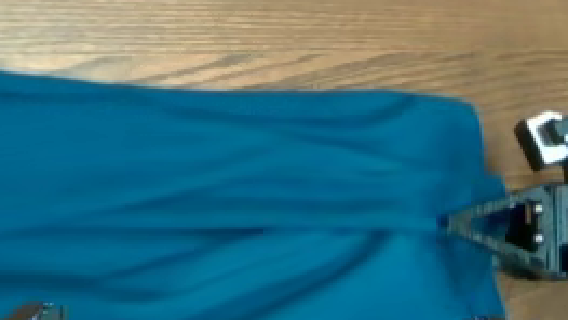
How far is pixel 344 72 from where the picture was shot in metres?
0.580

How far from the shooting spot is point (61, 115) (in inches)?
16.52

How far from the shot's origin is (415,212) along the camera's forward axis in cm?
56.8

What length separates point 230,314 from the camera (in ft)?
1.520

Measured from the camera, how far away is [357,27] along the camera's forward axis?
0.599m

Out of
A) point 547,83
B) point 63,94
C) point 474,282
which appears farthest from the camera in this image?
point 547,83

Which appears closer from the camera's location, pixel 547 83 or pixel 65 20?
pixel 65 20

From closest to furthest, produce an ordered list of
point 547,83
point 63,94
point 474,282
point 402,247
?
point 63,94
point 402,247
point 474,282
point 547,83

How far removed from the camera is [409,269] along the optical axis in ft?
1.823

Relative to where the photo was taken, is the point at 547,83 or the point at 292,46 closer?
the point at 292,46

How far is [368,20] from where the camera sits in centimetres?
60.7

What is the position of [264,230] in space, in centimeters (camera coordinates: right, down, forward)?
(-1.4, 4.7, 48.6)

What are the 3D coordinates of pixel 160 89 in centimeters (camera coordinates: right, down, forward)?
(-8.4, -4.8, 47.6)

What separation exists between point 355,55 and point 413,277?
0.186 meters

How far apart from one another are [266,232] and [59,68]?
0.175 metres

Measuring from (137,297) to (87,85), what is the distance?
0.136m

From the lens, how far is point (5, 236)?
15.18 inches

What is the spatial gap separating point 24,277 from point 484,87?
45.9 cm

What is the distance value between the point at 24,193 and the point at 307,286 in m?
0.201

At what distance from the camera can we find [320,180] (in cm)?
52.6

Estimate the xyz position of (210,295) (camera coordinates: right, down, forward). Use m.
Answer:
(-0.047, 0.084, 0.453)

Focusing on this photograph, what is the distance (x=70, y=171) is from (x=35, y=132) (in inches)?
1.20
